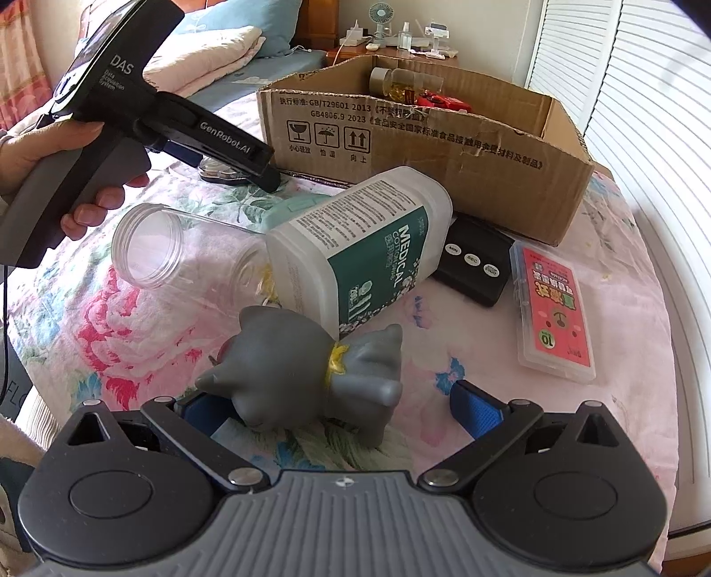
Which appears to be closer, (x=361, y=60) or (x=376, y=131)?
(x=376, y=131)

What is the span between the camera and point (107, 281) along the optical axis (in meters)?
0.194

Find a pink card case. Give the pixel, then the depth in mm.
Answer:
(556, 306), 170 mm

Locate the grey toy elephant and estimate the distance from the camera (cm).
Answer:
(307, 369), 11.0 cm

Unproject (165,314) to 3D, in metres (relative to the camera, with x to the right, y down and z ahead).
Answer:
(-0.107, 0.006, 0.179)

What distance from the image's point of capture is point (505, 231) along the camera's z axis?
0.225 m

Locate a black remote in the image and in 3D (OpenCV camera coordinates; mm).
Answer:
[476, 261], at (83, -27, 197)

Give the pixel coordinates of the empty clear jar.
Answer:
(178, 257)

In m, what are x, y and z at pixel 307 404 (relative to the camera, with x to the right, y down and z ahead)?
(-0.013, 0.035, 0.111)

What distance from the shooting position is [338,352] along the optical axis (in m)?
0.117

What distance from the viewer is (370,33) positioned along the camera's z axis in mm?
1072

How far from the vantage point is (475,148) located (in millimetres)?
187

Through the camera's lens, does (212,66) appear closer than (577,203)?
No

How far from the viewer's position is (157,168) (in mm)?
290

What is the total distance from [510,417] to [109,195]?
0.244m

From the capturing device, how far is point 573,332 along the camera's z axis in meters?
0.161

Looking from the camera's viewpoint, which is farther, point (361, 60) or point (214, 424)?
point (361, 60)

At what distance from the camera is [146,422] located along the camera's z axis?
74 millimetres

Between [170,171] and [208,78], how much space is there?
76.0cm

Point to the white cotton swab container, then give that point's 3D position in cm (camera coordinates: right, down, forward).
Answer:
[369, 248], at (1.0, -2.2, 13.1)

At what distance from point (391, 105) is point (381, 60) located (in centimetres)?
25.9

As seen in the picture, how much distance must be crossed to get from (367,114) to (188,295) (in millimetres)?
168
